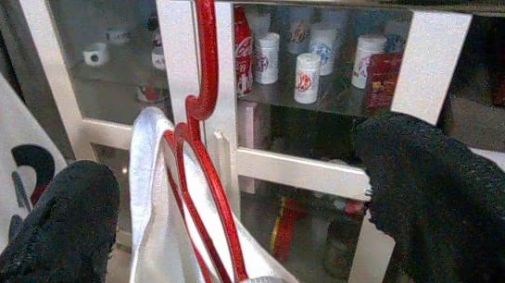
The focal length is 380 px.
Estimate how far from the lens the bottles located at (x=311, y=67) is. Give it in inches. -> 26.3 in
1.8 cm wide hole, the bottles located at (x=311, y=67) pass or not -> no
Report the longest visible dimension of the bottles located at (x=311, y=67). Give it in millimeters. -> 93 mm
